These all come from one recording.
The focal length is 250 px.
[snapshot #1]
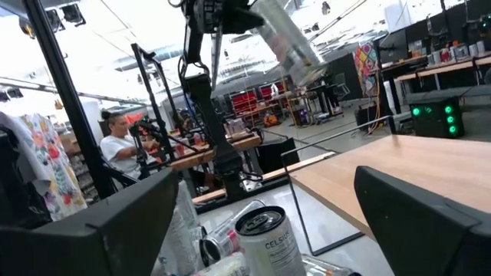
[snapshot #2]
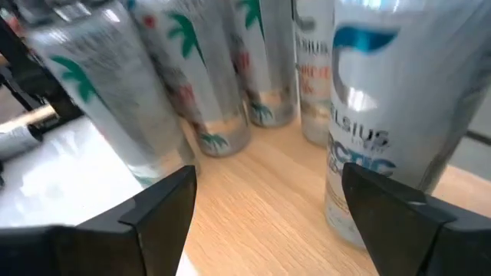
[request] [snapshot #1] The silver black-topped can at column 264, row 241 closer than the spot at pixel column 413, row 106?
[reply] yes
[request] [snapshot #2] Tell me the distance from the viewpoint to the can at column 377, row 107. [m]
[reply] Looks like 0.09m.
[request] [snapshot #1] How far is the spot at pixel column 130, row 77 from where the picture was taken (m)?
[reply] About 4.51m from the camera.
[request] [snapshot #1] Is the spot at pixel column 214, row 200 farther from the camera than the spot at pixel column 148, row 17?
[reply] no
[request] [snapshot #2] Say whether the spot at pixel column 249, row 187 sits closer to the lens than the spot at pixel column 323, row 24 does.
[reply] no
